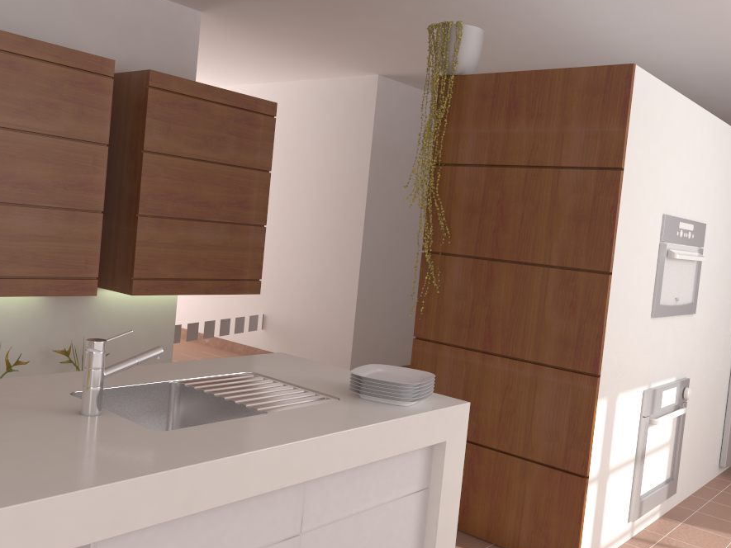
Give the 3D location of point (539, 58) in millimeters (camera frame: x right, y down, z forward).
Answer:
(1142, -1415, 4754)

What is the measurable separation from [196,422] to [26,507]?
0.88 m

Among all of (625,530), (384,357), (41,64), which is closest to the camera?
(625,530)

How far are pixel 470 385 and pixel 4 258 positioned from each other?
221 cm

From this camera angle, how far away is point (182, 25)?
4408mm

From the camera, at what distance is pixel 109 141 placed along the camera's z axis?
4119 mm

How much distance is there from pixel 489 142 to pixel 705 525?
7.07 ft

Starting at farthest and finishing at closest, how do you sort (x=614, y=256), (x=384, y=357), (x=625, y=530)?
(x=384, y=357) > (x=625, y=530) > (x=614, y=256)

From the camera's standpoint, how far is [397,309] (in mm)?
6327

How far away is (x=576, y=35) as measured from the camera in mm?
4150

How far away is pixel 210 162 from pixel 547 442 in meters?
2.48

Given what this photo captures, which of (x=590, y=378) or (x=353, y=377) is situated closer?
(x=353, y=377)

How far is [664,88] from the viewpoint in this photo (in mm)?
2997

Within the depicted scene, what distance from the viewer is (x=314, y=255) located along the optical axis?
622cm

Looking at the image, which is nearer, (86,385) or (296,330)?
(86,385)

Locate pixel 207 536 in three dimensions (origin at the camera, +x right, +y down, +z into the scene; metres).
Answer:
(-0.32, 0.54, 1.52)

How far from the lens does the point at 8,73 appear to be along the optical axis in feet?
11.0

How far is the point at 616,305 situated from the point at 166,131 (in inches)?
99.1

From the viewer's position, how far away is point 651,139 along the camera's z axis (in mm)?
2948

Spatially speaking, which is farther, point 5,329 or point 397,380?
point 5,329

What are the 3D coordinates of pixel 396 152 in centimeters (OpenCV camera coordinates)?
(25, -101, 606)

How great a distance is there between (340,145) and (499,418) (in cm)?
348

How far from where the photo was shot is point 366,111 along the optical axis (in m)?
5.86
